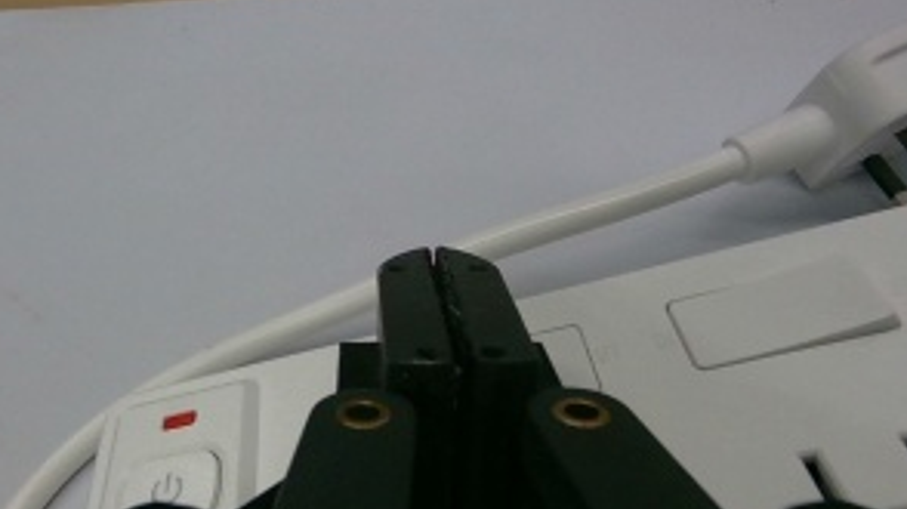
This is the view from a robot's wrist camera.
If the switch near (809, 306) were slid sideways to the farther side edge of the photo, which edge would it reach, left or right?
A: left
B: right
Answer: A
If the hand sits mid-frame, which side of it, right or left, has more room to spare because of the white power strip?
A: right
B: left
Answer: B
